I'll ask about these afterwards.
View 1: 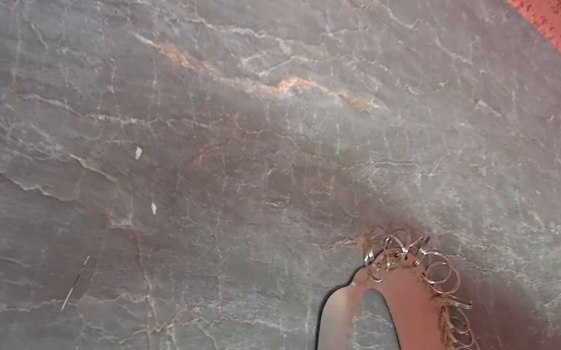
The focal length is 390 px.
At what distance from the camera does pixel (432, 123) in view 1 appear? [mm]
~348 mm
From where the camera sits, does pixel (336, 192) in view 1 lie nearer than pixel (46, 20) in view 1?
No
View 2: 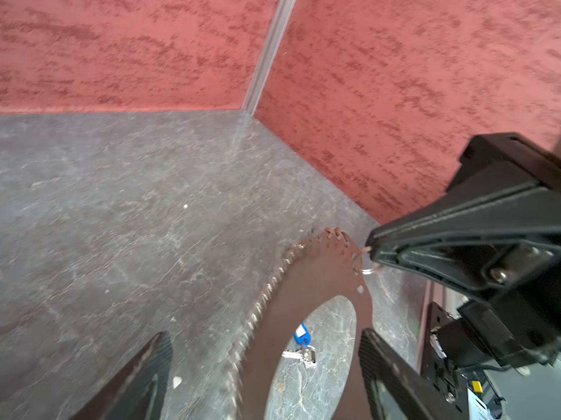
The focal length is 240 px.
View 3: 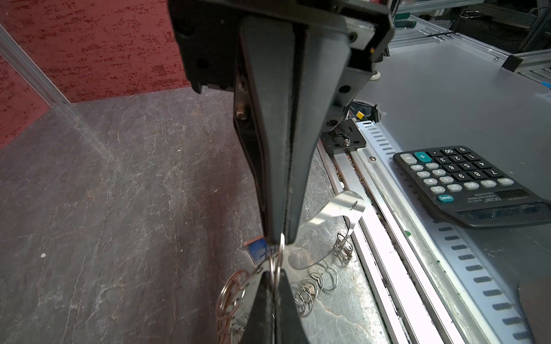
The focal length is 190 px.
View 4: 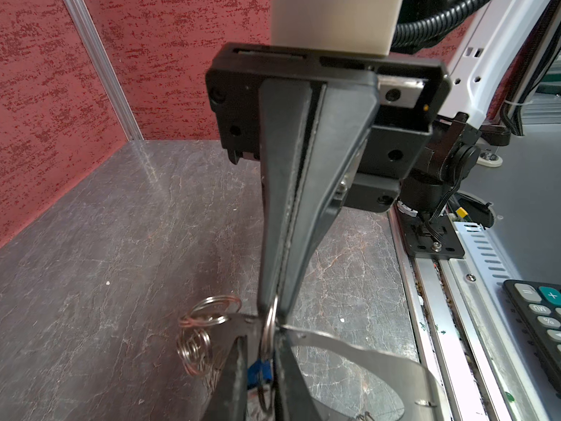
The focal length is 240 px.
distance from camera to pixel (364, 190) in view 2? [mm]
~745 mm
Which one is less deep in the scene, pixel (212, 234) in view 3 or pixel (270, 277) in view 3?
Pixel (270, 277) in view 3
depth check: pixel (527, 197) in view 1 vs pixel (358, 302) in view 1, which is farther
Pixel (527, 197) in view 1
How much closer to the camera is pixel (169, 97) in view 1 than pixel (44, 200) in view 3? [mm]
110 mm
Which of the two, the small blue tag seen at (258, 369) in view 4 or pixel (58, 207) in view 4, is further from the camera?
Pixel (58, 207) in view 4
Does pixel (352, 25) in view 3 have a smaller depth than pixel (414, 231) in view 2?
Yes
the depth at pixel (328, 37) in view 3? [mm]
~77 mm
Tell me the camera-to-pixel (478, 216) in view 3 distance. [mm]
~210 mm
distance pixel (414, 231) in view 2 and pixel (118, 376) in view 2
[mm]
~134 mm
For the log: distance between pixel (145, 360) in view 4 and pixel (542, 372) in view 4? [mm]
~412 mm
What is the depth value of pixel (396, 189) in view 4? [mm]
~128 mm
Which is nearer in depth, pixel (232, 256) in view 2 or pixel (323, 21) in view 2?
Pixel (232, 256) in view 2
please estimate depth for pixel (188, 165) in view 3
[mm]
~361 mm
